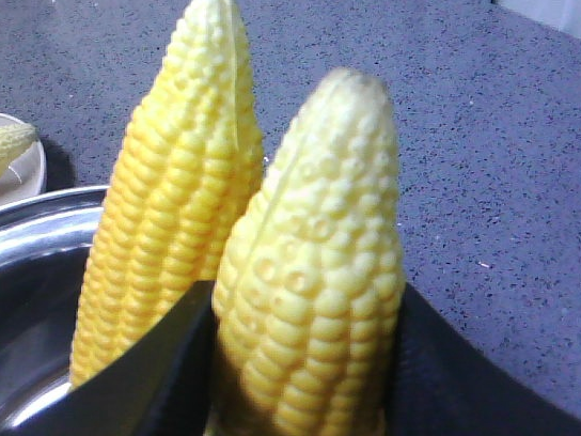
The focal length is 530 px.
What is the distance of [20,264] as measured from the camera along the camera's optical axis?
0.205 meters

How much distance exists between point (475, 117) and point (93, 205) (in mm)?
276

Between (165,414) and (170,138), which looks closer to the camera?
(165,414)

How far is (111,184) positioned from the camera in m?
0.148

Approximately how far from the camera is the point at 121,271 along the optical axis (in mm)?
149

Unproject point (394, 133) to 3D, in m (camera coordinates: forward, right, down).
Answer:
(0.098, 0.020, -0.016)

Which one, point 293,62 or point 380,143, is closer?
point 380,143

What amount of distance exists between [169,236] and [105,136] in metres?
0.320

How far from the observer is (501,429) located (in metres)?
0.066

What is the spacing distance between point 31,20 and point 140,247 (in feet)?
1.747

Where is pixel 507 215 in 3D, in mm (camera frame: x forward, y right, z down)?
(321, 133, -2)

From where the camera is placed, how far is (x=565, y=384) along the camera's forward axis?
0.854ft

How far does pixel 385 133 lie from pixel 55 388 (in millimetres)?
201

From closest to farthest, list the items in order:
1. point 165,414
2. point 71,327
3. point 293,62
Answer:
point 165,414, point 71,327, point 293,62

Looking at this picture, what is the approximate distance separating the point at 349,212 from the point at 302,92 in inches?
13.44

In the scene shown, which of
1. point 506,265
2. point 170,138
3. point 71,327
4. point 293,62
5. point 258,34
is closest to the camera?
point 170,138

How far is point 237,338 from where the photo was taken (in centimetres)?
10.1

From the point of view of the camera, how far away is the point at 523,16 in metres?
0.427

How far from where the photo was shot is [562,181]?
12.92 inches

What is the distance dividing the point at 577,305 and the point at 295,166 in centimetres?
24.6

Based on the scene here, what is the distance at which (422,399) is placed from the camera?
88 mm

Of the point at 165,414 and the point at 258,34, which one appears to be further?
the point at 258,34

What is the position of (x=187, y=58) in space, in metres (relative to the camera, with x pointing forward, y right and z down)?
(0.133, -0.026, -0.040)
